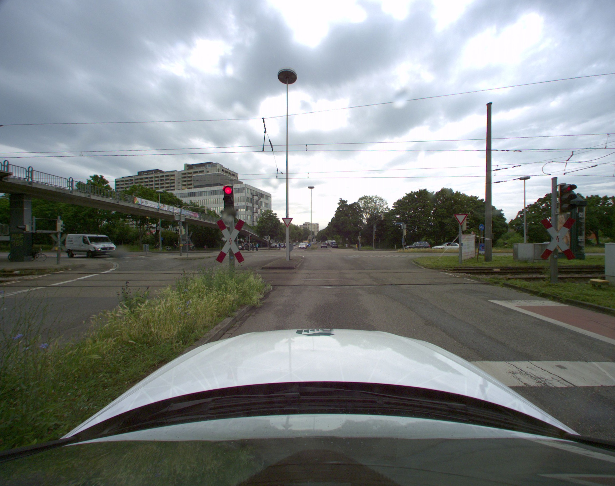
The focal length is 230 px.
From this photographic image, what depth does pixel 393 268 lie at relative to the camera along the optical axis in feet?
44.0

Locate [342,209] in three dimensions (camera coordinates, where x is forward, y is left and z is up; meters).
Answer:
(67.30, -8.97, 9.19)

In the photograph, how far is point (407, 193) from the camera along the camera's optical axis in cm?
5552

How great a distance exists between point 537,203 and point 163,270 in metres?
76.0

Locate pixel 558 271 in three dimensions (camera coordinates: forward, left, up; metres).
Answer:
(12.15, -13.03, -1.55)

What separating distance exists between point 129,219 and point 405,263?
55600 mm

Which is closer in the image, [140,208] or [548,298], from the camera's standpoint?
[548,298]

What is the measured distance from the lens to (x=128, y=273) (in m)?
12.0

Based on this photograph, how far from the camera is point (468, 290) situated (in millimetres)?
7060

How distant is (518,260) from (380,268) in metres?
10.1

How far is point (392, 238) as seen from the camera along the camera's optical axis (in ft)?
188

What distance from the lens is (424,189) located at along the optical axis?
5407 cm

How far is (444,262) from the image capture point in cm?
1528

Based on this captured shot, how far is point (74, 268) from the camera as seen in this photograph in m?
14.6

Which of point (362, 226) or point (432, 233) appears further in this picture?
point (362, 226)

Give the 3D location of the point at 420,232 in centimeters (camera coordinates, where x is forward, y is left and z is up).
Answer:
(5090, -2402, 196)

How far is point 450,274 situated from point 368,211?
179ft

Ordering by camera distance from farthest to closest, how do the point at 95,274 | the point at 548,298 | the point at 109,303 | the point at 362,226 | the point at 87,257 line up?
the point at 362,226 → the point at 87,257 → the point at 95,274 → the point at 548,298 → the point at 109,303

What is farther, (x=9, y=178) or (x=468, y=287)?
(x=9, y=178)

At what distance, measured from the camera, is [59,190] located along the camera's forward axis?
18.7 m

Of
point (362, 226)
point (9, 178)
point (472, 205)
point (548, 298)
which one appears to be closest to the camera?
point (548, 298)

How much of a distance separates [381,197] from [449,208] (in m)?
19.2

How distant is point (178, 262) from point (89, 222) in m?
49.0
